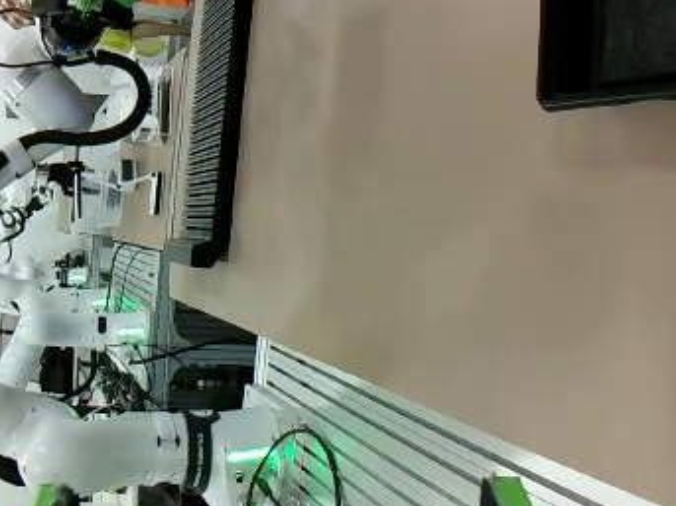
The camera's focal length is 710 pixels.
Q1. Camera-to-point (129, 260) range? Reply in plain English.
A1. 2622 mm, roughly.

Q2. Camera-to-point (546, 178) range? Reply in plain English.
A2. 389 mm, roughly.

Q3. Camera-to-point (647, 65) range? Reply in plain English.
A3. 311 mm, roughly.

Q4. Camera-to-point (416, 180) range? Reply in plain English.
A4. 519 mm, roughly.

